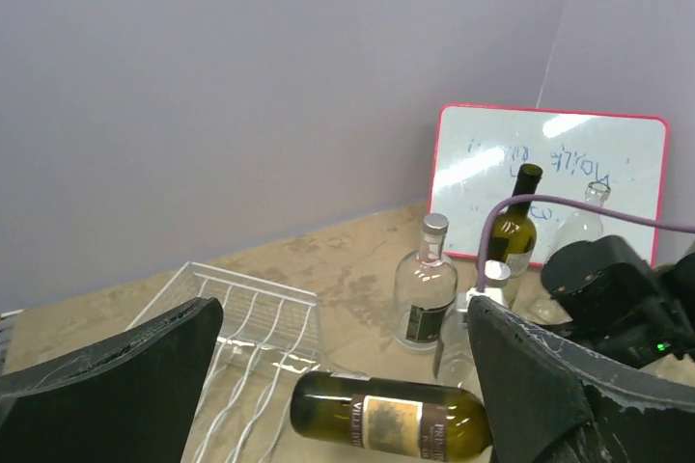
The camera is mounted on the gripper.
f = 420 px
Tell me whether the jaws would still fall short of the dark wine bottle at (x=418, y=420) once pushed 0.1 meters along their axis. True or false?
false
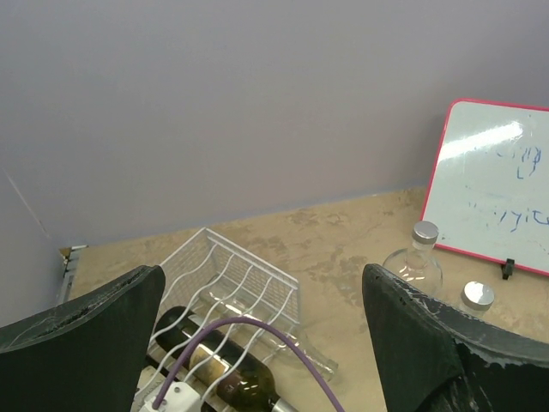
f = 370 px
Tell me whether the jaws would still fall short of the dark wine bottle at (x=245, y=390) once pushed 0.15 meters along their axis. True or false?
false
